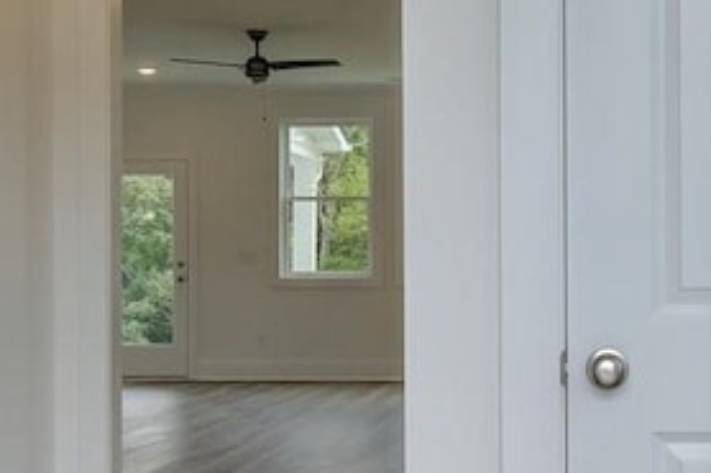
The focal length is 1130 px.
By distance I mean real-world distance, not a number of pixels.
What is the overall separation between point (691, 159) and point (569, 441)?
0.49m

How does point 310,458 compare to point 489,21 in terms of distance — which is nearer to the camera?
point 489,21

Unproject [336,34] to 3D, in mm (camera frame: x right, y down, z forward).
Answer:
(-129, -1496, 8483)

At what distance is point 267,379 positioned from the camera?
10.9 metres

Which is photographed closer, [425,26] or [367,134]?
[425,26]

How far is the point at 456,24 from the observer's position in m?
1.88

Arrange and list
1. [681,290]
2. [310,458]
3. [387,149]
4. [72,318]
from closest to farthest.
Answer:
[681,290] < [72,318] < [310,458] < [387,149]

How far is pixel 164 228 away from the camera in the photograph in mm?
11114

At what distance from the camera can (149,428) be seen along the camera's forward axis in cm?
793

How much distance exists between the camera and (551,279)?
70.7 inches

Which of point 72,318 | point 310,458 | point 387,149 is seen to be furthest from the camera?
point 387,149

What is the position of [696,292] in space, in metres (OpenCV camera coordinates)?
(0.54, 0.09, 1.75)

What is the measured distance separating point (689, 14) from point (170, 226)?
960cm

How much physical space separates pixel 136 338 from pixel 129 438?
3860 millimetres

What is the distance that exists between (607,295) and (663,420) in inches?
8.6

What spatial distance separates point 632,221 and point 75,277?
2.33 metres

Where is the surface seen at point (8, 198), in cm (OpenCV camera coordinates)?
(-101, -11, 346)

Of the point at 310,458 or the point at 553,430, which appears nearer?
the point at 553,430

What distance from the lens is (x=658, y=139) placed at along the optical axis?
177cm

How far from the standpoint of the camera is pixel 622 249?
1.76 meters

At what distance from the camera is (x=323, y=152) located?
35.7ft

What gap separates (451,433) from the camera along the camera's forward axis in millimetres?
1869

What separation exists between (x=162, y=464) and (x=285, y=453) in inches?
27.6
